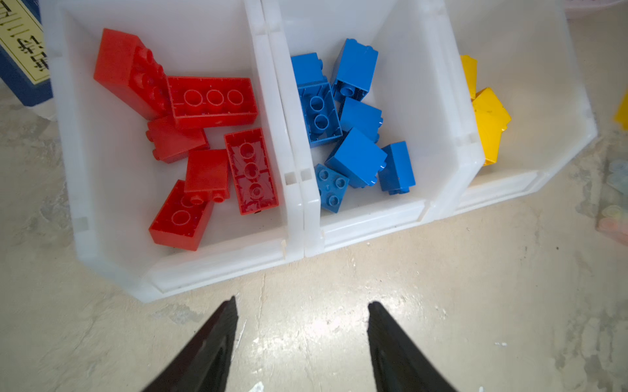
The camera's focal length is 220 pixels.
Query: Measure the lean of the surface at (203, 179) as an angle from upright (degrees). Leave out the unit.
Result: 64
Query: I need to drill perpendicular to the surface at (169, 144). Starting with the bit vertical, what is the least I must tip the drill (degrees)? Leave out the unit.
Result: 5
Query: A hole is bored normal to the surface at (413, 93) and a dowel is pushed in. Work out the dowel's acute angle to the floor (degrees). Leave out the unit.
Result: 3
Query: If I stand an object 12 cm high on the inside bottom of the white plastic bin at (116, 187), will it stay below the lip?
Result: no
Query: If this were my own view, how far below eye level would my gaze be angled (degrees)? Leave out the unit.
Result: 79
